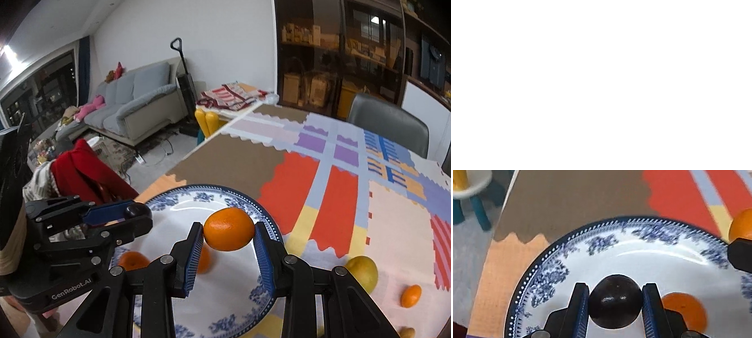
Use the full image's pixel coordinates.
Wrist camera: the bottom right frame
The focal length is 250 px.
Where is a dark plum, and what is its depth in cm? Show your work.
Pixel: (616, 306)
Edge pixels: (615, 274), (615, 329)
Apparent size = 329 - 274 = 55 px
Actual size ≈ 2.6 cm
Depth = focal length · actual size / apparent size = 250 · 2.6 / 55 = 11.8 cm
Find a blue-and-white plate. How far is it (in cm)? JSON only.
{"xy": [553, 276], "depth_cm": 19.0}
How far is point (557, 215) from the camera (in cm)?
25.2
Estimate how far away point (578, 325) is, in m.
0.087
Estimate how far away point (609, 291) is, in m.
0.111
